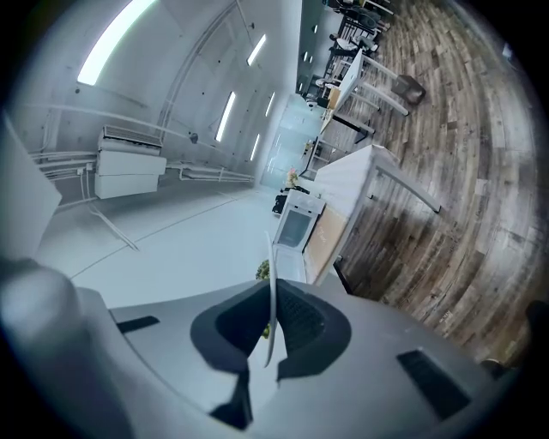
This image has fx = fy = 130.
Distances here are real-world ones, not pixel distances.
[request] Measure the straight-line distance from pixel (263, 217) to pixel (355, 172).
[reply] approximately 7.1 feet
[request] pixel (250, 227) further from lens than pixel (355, 172)
[reply] yep
[request] What depth would a depth sensor at the camera report for pixel (268, 117)?
[reply] approximately 15.4 feet
[request] Which is the more faraway one, pixel (207, 123) or pixel (357, 134)?
[reply] pixel (207, 123)
